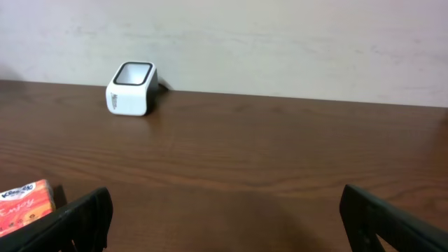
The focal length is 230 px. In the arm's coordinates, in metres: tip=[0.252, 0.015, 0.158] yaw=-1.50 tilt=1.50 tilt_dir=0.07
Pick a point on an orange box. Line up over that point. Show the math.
Orange box: pixel (26, 204)
Going straight down, the gripper lands: below the picture
Offset right in the picture ≈ -0.219 m
Offset up in the picture ≈ 0.112 m
Picture right, in the arm's axes = (cos(yaw), sin(yaw)) = (cos(-1.50), sin(-1.50)) = (0.071, -0.997)
Picture up, in the arm's axes = (-sin(yaw), cos(yaw)) = (0.997, 0.071)
Move = offset right × picture right + offset up × picture up = -0.219 × (0.071, -0.997) + 0.112 × (0.997, 0.071) = (0.096, 0.226) m
Goal = tip + move = (0.252, 0.015) + (0.096, 0.226) = (0.348, 0.241) m
Distance to move = √(0.096² + 0.226²) = 0.246 m
Already lined up (within 0.02 m)? 0.246 ≥ 0.02, so no
